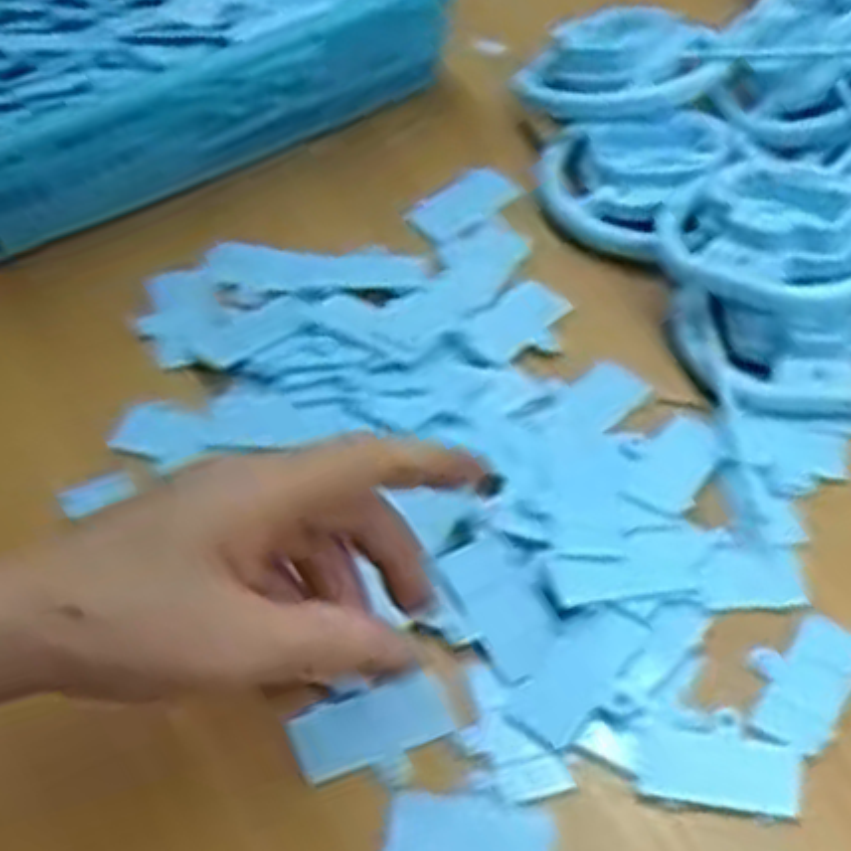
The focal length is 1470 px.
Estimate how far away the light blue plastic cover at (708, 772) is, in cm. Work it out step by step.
Edge pixels: (635, 758), (802, 783)
Real span ≈ 5.4 cm
Span in the image = sqrt((802 - 635)^2 + (783 - 758)^2) = 169 px
Depth = focal length * real span / span in the image = 1470 * 5.4 / 169 = 47.0 cm
